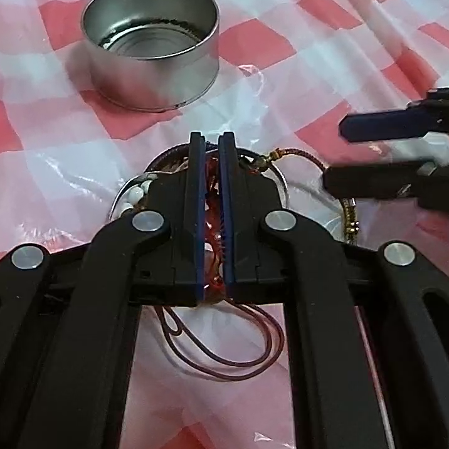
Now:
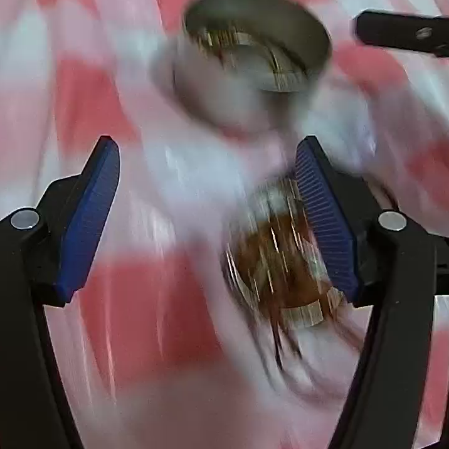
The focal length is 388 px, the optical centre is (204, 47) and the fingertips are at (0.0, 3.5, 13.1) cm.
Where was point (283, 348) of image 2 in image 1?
[168, 322]
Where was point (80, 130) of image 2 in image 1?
out of view
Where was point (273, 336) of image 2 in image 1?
[159, 312]
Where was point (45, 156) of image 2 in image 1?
out of view
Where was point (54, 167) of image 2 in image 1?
out of view
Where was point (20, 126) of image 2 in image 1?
out of view
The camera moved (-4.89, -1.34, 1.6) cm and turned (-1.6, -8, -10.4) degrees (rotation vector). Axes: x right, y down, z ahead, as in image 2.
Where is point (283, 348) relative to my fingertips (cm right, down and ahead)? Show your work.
Match in image 1: (168, 322)
Lens distortion: too large to triangulate
Estimated depth ≈ 13.1 cm
Right of the camera ≈ 3.5 cm
Down from the camera ≈ 13.3 cm
Offset = (right, down, depth) − fingertips = (3.5, 13.3, 13.1) − (0.0, 3.5, 13.1) = (3.5, 9.8, 0.0) cm
Between the fingers? no
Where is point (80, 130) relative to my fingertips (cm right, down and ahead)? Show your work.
Match in image 1: out of view, so can't triangulate
Estimated depth ≈ 18.0 cm
Right of the camera ≈ -6.1 cm
Down from the camera ≈ 4.1 cm
Offset = (right, down, depth) − fingertips = (-6.1, 4.1, 18.0) − (0.0, 3.5, 13.1) = (-6.1, 0.6, 4.9) cm
Between the fingers? no
